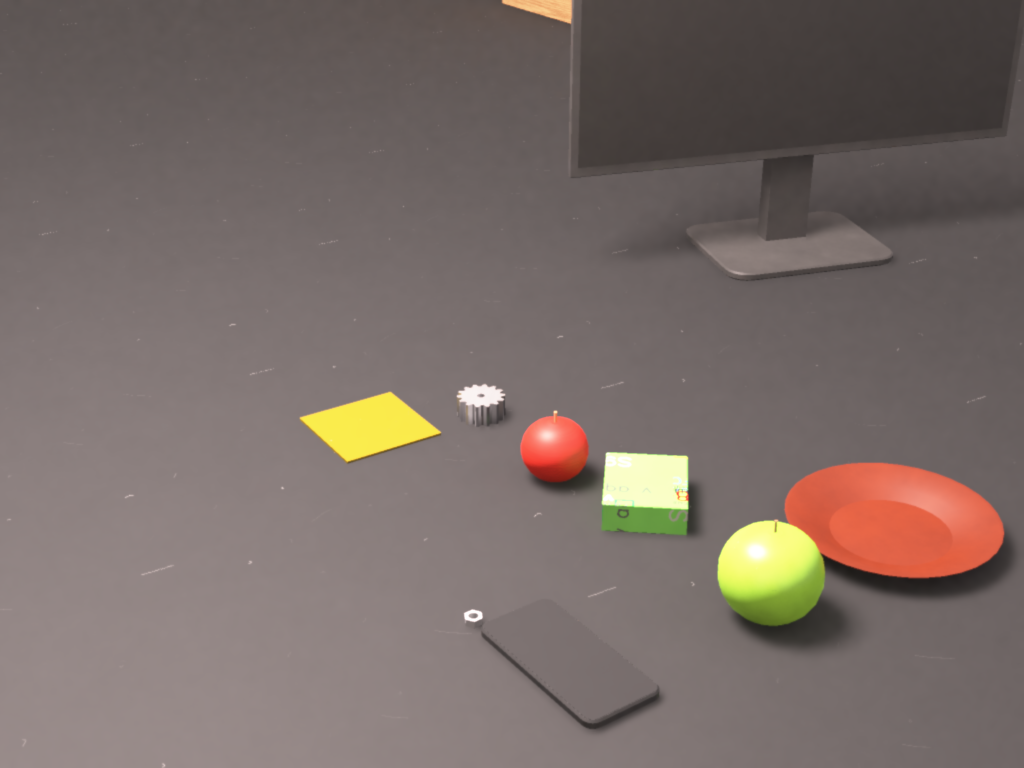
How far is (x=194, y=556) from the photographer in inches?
48.27

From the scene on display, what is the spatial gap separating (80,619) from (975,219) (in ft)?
4.227

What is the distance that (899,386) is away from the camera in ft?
4.930

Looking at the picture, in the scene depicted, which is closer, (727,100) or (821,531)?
(821,531)

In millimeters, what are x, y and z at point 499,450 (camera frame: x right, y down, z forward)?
(-12, 63, 1385)

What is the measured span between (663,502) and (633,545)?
4.5cm

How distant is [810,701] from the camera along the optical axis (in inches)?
41.77

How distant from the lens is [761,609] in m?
1.108

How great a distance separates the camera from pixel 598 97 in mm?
1674

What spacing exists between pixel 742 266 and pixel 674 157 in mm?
154

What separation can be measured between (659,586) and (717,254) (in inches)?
27.46

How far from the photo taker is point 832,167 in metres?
2.114

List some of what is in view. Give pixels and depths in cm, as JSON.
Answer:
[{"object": "monitor", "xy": [783, 102], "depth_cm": 174.3}, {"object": "plate", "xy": [895, 520], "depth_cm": 126.9}]

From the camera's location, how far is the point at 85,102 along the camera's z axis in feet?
7.878

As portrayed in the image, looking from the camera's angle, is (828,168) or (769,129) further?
(828,168)

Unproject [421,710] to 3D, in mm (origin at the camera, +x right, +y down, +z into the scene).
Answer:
(-65, 233, 1052)

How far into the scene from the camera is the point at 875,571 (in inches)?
46.22

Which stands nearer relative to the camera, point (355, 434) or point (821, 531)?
point (821, 531)
